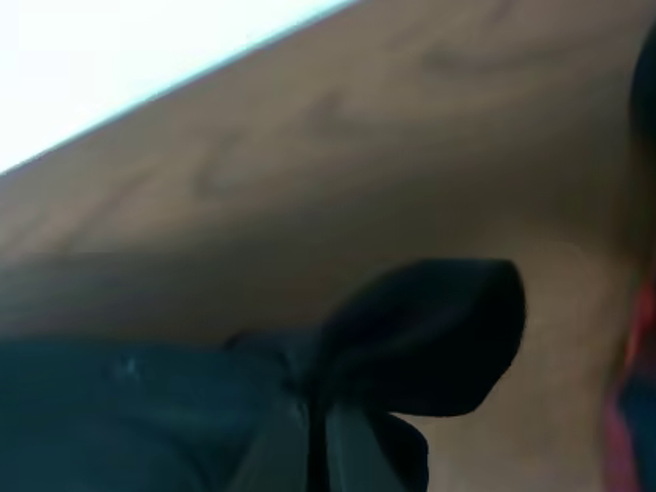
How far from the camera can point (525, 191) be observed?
0.247 m

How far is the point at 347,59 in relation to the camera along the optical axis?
0.314 meters

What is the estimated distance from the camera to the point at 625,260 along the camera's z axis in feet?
0.727

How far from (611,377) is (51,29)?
371 mm

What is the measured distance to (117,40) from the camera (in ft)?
1.112

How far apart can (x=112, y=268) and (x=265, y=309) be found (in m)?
0.132

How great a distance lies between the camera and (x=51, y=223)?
396 millimetres

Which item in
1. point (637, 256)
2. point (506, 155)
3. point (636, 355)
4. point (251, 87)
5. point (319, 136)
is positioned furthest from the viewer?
point (251, 87)

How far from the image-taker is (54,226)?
39.4 cm

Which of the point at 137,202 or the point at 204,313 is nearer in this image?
the point at 204,313

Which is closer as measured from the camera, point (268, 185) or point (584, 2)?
point (584, 2)

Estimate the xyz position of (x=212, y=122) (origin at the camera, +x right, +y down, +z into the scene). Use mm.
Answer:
(-80, -86, 350)

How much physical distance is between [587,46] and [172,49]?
0.261 m

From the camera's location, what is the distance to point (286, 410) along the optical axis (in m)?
0.079

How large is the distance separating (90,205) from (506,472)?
327 millimetres

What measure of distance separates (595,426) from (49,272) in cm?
36.6

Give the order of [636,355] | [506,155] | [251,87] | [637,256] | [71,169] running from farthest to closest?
[71,169]
[251,87]
[506,155]
[637,256]
[636,355]

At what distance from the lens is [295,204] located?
11.91 inches

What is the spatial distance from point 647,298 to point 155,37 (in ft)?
1.057

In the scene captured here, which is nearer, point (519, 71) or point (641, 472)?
point (641, 472)

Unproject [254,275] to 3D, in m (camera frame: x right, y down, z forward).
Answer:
(-0.043, 0.017, 0.302)

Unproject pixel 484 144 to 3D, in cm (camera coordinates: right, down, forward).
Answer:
(8.0, -5.2, 26.3)

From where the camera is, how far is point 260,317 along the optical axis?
293mm
